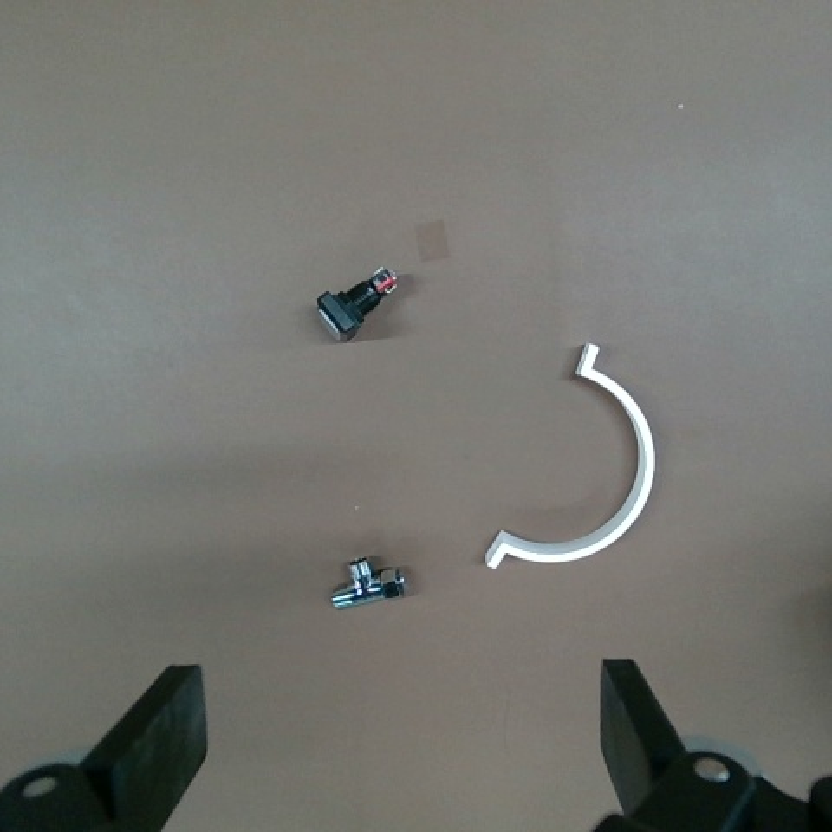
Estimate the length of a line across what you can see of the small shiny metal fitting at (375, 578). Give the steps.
Real size ≈ 5.2 cm
Endpoints: (344, 585), (405, 572)
Size in the image = √((405 - 344)² + (585 - 572)²) = 62 px
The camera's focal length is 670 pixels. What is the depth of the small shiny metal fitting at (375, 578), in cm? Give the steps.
Distance = focal length · real size / size in the image = 670 · 5.2 / 62 = 56.2 cm
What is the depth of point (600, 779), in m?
0.578
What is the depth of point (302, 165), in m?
0.523
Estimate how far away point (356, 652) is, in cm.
57.1
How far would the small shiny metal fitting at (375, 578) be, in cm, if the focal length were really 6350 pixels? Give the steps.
Distance = focal length · real size / size in the image = 6350 · 5.2 / 62 = 532.6 cm
